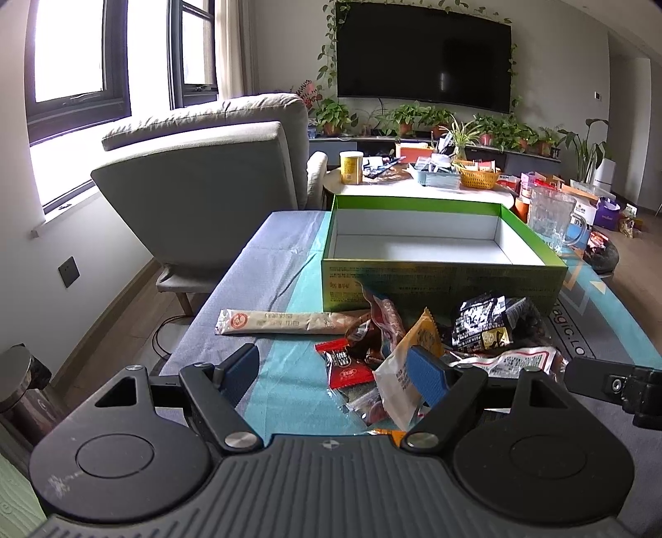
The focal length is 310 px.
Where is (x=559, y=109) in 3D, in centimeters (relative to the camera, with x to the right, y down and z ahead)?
(228.7, -167.4, 211.4)

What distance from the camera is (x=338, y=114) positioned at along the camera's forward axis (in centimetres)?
226.2

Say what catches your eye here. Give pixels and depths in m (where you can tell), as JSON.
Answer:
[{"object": "open green box", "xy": [443, 282], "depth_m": 0.290}, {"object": "black packet", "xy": [492, 327], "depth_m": 0.238}, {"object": "round table", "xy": [414, 188], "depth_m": 1.050}, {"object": "long beige stick packet", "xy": [286, 323], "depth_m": 0.303}, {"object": "red packet", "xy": [346, 368], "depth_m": 0.247}, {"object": "glass mug", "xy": [552, 219]}]

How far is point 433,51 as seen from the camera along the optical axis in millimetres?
2021

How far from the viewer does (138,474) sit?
0.042m

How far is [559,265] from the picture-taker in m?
0.270

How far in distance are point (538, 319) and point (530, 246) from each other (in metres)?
0.155

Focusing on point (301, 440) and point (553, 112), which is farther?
point (553, 112)

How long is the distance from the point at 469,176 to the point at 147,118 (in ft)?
3.652

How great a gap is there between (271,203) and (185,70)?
174.7 centimetres

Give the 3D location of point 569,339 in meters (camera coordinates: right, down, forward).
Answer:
(0.270, 0.070, 0.267)

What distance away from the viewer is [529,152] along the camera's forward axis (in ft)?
7.402

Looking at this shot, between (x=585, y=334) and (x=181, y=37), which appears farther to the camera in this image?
(x=181, y=37)

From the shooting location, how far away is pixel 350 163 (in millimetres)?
1072

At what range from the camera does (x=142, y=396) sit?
0.069 meters

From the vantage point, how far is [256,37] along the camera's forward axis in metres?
2.043

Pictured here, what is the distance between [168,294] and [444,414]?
141.4cm

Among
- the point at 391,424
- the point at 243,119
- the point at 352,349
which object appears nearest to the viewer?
the point at 391,424
